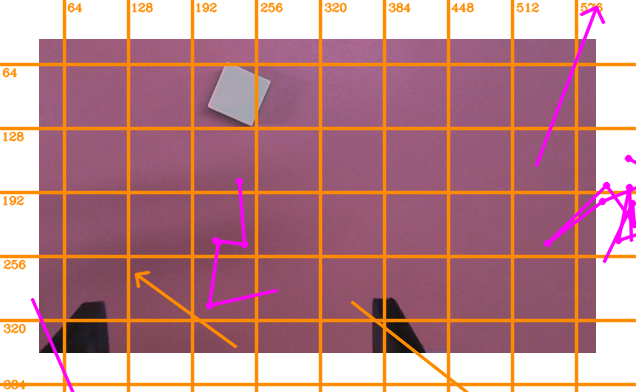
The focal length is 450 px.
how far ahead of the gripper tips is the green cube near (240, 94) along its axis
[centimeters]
approx. 40.7 cm
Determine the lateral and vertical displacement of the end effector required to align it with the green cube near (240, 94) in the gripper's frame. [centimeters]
2.4 cm left, then 7.1 cm up
